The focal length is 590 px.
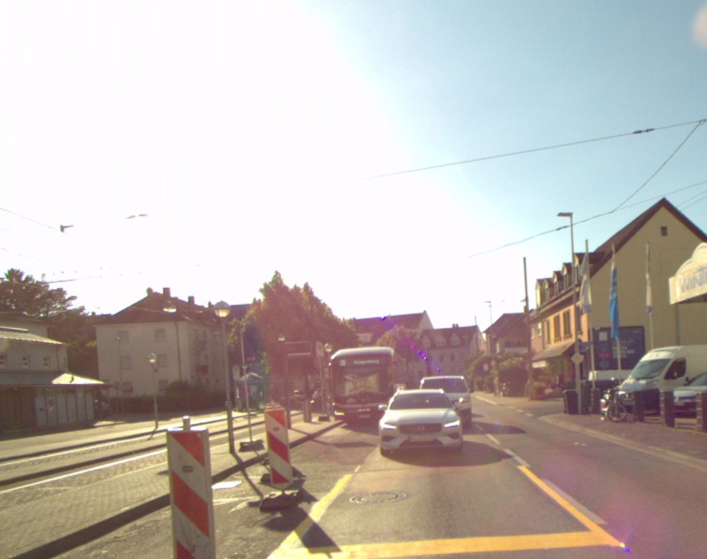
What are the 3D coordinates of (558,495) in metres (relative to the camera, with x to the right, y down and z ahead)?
(2.95, 3.04, 7.71)

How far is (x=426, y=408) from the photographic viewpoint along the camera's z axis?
15620 millimetres

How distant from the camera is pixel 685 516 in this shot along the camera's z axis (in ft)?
19.8

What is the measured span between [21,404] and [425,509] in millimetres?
35450

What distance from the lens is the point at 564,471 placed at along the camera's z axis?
9837 mm

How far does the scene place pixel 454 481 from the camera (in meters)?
9.17

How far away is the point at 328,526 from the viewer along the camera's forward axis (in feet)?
22.6

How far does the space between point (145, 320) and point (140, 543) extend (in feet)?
226

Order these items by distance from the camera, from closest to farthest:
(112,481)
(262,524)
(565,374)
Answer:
(262,524) → (112,481) → (565,374)

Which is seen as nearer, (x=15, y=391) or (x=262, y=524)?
(x=262, y=524)

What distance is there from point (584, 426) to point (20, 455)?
18289mm

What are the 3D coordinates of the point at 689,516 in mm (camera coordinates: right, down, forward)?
(3980, 2731, 6014)

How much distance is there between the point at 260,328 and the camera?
222 feet

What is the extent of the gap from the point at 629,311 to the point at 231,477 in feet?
108

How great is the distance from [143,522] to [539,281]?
50871 millimetres

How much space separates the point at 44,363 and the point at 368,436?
100.0ft

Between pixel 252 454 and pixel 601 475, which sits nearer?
pixel 601 475

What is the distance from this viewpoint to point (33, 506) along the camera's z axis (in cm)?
1075

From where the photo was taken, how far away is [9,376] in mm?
37631

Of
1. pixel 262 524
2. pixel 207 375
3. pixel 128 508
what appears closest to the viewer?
pixel 262 524

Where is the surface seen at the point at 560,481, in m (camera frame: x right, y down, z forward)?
(3.42, 3.25, 8.85)

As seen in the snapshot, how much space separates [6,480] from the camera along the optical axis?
14095 millimetres

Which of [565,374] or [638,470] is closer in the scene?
[638,470]
